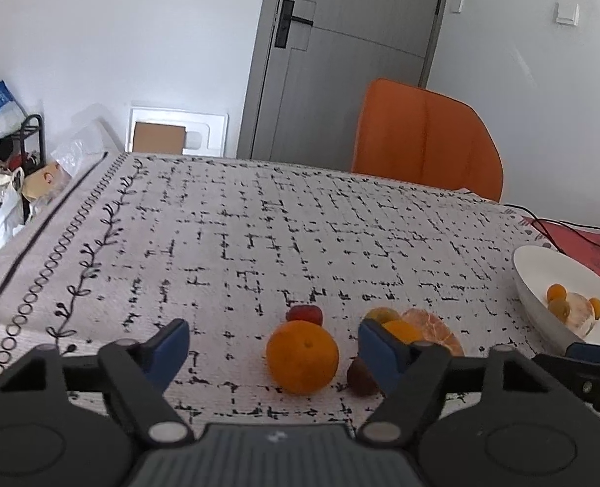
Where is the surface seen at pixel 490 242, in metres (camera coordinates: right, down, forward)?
(0.262, -0.001, 0.453)

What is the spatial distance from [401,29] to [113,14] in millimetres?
1358

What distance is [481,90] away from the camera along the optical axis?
4.265ft

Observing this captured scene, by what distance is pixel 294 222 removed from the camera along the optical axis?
379 mm

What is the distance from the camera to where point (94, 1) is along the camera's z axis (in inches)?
46.09

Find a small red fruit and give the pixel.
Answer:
(304, 313)

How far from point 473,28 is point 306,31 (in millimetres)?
770

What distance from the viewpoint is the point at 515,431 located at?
0.054 metres

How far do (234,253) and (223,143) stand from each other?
4.798 ft

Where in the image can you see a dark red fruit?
(361, 377)

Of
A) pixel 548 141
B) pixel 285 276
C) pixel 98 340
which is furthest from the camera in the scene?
pixel 548 141

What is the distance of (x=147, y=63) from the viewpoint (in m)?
1.396

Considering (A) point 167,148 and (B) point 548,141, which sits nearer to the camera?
(B) point 548,141

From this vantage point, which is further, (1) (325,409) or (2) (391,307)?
(2) (391,307)

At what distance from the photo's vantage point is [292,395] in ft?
0.656

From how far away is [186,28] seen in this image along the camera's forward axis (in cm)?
135.3

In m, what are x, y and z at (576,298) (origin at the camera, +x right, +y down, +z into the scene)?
(0.325, 0.065, 0.334)

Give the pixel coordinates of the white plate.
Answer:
[540, 264]

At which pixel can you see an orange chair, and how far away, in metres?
(425, 142), 0.862 metres

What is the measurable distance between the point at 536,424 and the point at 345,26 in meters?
1.774

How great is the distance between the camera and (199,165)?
0.467 meters
